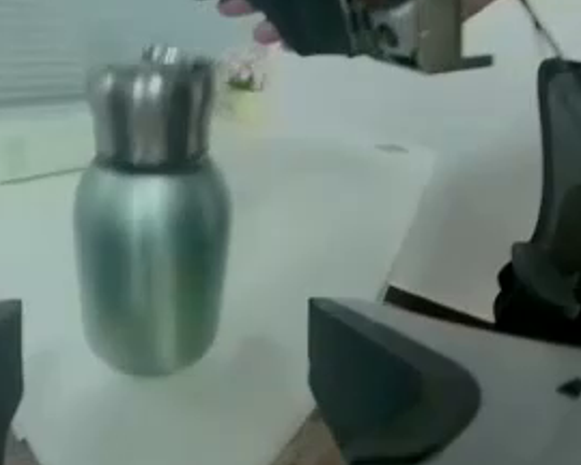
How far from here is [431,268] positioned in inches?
40.56

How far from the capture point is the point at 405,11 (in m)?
0.152

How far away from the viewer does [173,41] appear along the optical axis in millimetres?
628

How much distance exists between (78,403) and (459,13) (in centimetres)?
27.7

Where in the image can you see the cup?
(151, 227)

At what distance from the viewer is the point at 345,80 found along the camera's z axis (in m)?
0.934

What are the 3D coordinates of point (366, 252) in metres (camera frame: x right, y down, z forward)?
(0.063, 0.017, 0.288)

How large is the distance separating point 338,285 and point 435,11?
7.06 inches

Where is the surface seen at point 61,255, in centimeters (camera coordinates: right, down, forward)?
(-16.6, 2.5, 20.5)

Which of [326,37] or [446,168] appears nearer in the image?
[326,37]

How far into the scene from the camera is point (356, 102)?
95.1 centimetres

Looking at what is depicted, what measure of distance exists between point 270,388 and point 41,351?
0.116 m

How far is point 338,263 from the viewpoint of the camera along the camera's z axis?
0.268 meters

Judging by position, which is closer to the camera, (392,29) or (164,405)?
(164,405)

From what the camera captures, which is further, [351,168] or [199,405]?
[351,168]

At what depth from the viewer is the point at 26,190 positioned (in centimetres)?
26.7

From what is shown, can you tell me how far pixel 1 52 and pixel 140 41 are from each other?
0.304 m

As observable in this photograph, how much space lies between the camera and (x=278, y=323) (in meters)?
0.201
